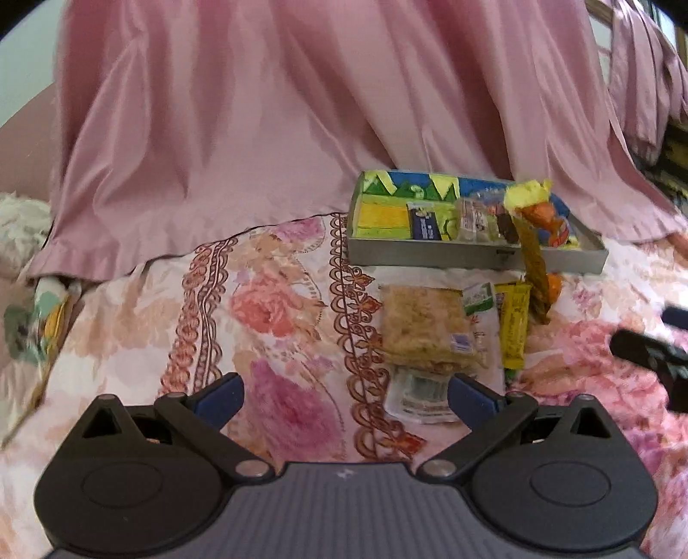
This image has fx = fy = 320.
[INFO] viewer distance to the grey tray near (430,256): 14.0 inches.
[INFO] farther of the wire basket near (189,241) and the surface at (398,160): Can't see any wire basket.
